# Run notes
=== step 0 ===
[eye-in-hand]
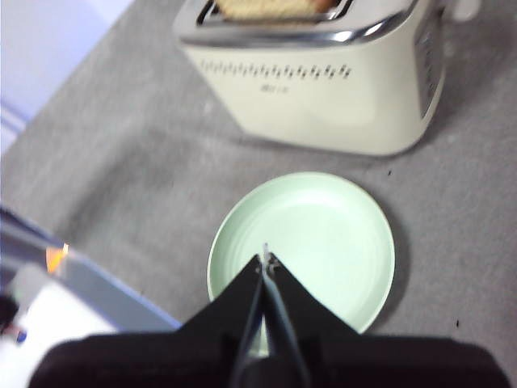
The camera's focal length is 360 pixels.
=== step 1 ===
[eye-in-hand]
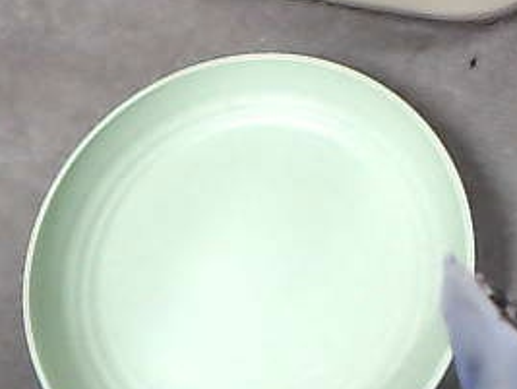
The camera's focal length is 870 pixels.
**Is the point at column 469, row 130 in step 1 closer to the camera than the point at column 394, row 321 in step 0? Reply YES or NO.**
NO

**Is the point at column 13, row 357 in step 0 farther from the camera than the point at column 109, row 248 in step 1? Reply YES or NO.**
YES

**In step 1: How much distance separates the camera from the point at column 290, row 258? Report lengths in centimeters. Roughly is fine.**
40

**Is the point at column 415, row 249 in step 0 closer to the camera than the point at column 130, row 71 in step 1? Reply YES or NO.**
YES

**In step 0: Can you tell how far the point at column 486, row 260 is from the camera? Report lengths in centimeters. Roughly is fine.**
33

